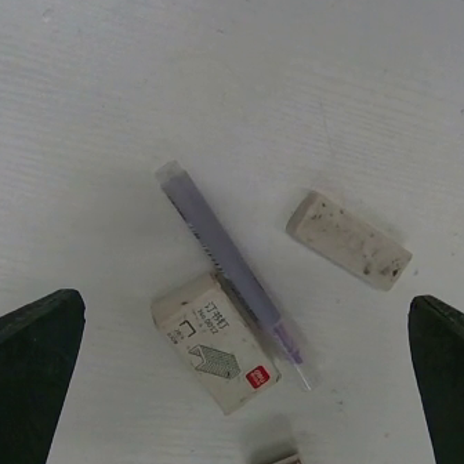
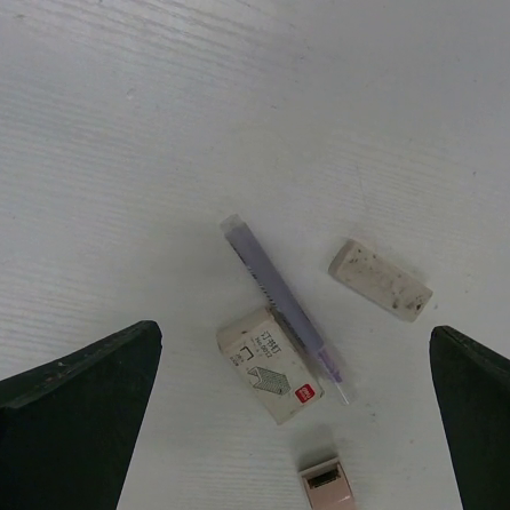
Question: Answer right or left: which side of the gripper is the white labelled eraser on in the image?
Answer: right

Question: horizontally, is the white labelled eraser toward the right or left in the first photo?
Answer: right

